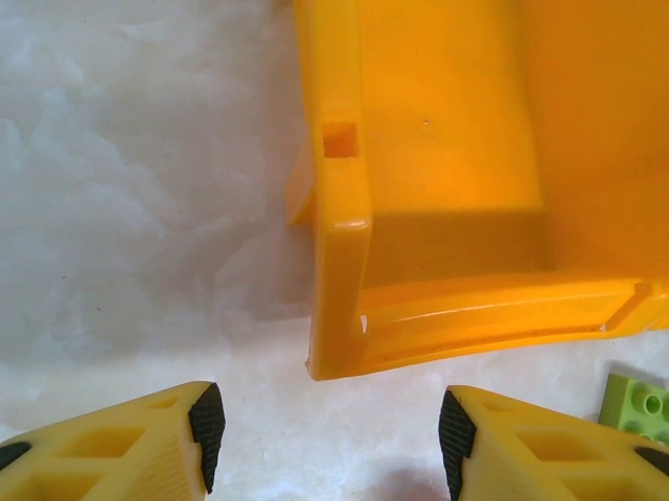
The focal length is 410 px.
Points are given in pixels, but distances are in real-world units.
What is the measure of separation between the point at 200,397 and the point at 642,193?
0.152 metres

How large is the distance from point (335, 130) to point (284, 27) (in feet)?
0.345

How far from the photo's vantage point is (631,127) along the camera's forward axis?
0.141 m

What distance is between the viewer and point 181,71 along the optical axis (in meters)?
0.151

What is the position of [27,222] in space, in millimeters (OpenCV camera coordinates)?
(-100, -10, 136)

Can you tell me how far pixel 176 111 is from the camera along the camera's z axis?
14.9cm

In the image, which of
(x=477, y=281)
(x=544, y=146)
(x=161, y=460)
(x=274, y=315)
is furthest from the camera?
(x=544, y=146)

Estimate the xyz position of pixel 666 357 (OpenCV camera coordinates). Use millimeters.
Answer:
(153, 47, 183)

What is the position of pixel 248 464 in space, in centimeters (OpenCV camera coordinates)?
(-2.8, 7.4, 14.3)

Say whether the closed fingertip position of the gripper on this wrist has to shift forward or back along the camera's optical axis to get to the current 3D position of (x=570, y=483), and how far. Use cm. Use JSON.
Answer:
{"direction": "back", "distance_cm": 3.7}

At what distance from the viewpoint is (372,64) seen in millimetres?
164

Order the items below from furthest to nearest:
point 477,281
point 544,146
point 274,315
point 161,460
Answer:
point 544,146 > point 274,315 > point 477,281 > point 161,460

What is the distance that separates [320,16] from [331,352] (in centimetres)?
8.0

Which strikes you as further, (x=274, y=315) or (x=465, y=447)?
(x=274, y=315)

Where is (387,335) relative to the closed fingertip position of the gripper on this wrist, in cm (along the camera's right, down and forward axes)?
(1.6, -1.1, 2.2)

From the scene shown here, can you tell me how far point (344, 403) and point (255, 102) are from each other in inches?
4.63

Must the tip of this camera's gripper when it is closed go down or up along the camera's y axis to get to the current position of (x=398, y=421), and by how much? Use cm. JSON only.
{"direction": "down", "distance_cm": 2.9}

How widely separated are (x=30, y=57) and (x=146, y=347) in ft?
0.354

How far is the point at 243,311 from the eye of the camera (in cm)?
14.8

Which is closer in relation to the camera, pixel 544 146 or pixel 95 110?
pixel 95 110

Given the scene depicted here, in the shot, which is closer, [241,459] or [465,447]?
[465,447]

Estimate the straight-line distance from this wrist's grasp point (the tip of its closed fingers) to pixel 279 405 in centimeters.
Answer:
6.0

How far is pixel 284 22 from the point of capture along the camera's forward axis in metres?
0.160

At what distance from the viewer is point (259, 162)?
0.153 meters

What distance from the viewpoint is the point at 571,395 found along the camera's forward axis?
0.172m

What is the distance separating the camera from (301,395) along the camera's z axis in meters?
0.149

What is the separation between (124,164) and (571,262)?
0.576ft
